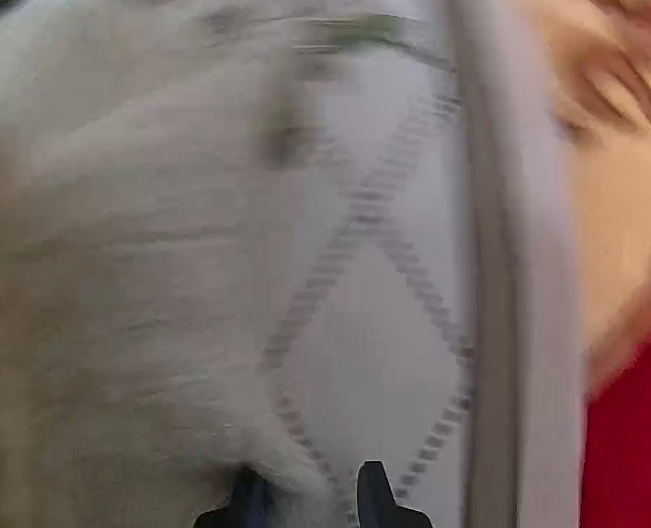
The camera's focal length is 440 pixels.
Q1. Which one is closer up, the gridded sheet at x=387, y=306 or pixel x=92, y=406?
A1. That's pixel x=92, y=406.

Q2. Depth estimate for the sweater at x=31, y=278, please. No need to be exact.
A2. Its depth is about 0.11 m.

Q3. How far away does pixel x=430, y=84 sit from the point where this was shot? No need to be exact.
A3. 0.15 m or so.

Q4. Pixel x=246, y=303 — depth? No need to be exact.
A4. Estimated at 0.12 m.

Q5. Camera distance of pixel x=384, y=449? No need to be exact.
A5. Depth: 0.11 m.

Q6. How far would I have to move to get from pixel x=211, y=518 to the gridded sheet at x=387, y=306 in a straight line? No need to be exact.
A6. Roughly 0.08 m in a straight line.

